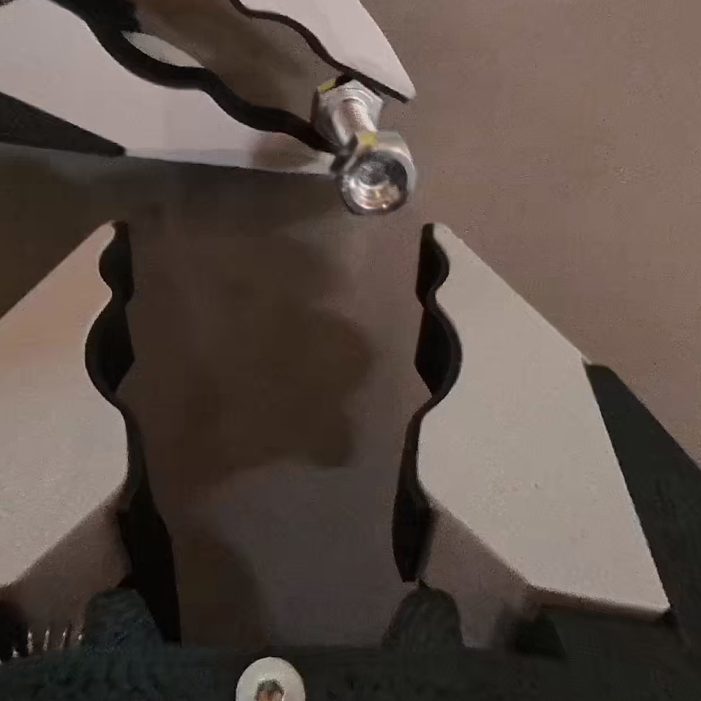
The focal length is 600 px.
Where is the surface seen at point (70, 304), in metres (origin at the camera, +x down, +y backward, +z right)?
(-0.009, -0.099, -0.049)

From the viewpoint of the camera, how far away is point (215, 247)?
6.58 inches

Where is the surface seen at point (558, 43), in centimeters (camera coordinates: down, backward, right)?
(-10.7, -20.5, 7.0)

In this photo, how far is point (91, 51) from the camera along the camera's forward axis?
124mm

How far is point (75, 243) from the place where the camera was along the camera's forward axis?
0.160 meters

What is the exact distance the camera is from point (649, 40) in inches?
8.29

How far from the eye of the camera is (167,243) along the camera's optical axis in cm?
16.5

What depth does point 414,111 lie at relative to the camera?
0.621 feet

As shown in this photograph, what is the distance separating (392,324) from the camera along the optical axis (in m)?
0.170

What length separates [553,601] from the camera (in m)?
0.068

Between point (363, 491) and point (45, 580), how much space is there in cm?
10.1

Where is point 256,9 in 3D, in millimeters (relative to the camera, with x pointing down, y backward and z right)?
(-77, -125, -22)

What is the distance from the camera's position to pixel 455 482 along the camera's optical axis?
0.254 feet
